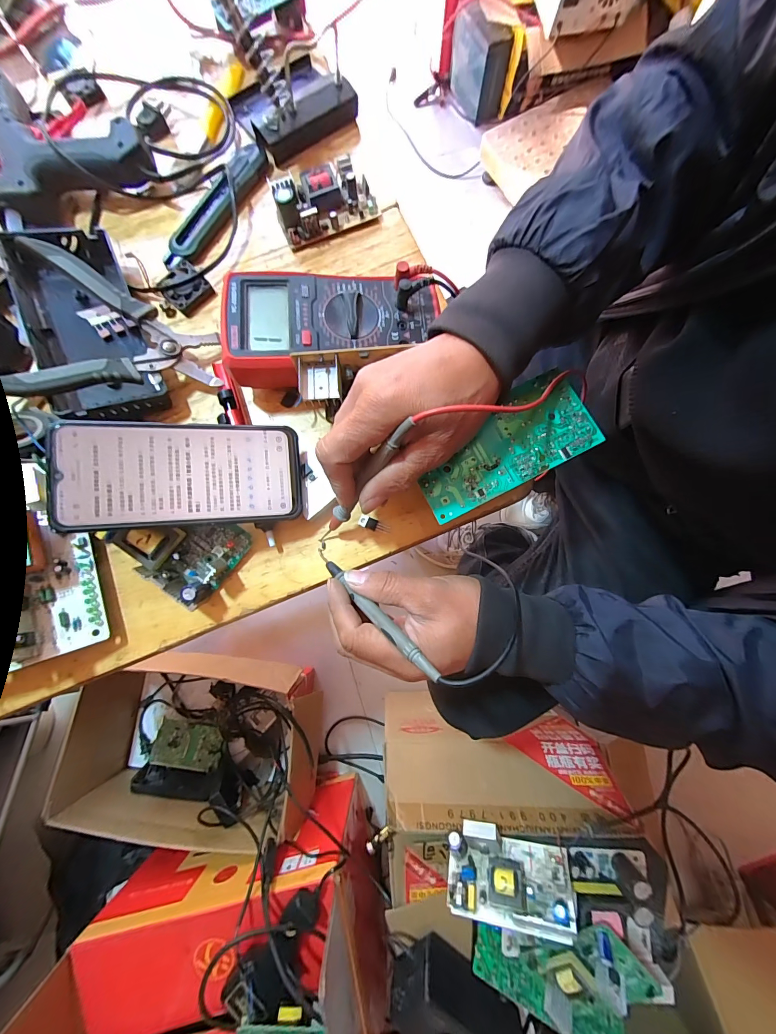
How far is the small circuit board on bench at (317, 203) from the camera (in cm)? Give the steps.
Opposite edges: (277, 217), (368, 183)
Real span ≈ 9.6 cm
Span in pixels = √((368 - 277)² + (217 - 183)²) = 97 px
Focal length ≈ 360 px
Depth = focal length · real span / span in pixels = 360 · 9.6 / 97 = 35.6 cm
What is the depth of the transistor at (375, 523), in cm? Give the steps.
Opposite edges: (358, 519), (389, 528)
Real span ≈ 2.8 cm
Span in pixels = √((389 - 358)² + (528 - 519)²) = 32 px
Depth = focal length · real span / span in pixels = 360 · 2.8 / 32 = 31.5 cm
